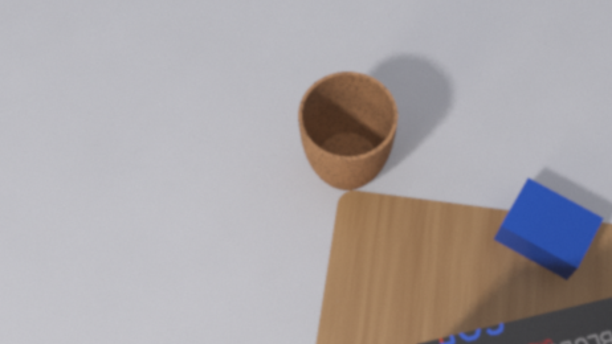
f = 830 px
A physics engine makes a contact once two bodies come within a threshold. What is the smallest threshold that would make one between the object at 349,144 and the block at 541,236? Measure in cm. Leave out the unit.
6.2

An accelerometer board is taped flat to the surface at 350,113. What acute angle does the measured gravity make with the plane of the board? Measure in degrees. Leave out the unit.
10

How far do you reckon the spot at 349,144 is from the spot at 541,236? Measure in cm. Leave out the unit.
10.8

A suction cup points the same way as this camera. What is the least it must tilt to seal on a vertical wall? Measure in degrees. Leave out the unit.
66

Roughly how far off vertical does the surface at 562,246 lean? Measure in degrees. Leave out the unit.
90

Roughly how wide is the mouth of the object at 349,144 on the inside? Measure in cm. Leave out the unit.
4.2

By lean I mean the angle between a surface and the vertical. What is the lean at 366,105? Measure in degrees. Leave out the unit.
5

